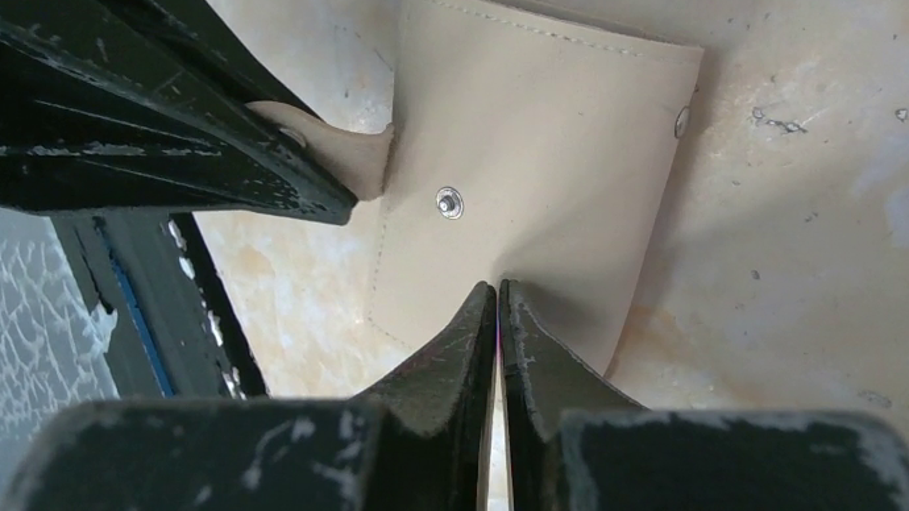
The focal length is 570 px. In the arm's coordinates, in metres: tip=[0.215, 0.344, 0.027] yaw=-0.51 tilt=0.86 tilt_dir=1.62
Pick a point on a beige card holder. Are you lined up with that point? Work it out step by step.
Beige card holder: pixel (543, 96)
Where the gripper would land if it went straight down: (526, 278)
Offset right in the picture ≈ 0.015 m
Offset up in the picture ≈ 0.049 m
Picture right, in the arm's axes = (cos(yaw), sin(yaw)) = (cos(-0.51), sin(-0.51)) = (0.873, -0.488)
Picture up, in the arm's axes = (-sin(yaw), cos(yaw)) = (0.488, 0.873)
Move = offset right × picture right + offset up × picture up = 0.015 × (0.873, -0.488) + 0.049 × (0.488, 0.873) = (0.037, 0.035) m
New position = tip + move = (0.215, 0.344) + (0.037, 0.035) = (0.252, 0.379) m
Length of the move = √(0.037² + 0.035²) = 0.051 m
Lined up (within 0.02 m)? 0.051 ≥ 0.02, so no
